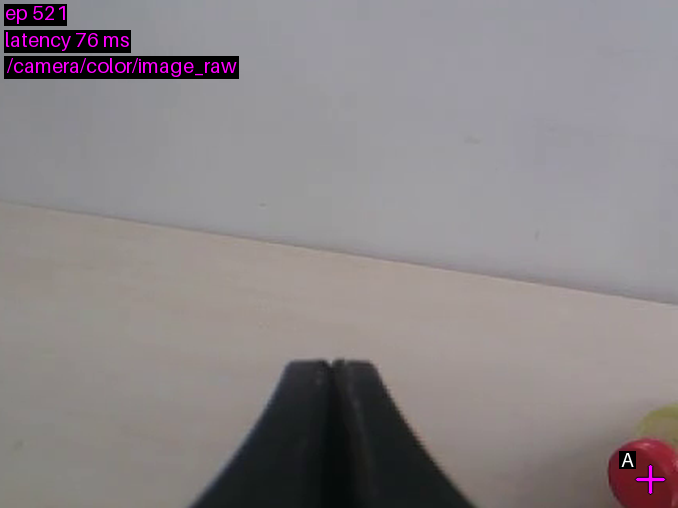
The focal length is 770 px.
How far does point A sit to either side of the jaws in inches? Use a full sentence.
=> Measured left/right from the fingertips, point A sits 6.8 in right.
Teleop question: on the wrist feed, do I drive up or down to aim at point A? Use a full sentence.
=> In the camera picture, the vertical way to aim at point A is down.
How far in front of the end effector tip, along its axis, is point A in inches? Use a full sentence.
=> Depth-wise, along the approach, point A lies in front of the fingers by 9.6 in.
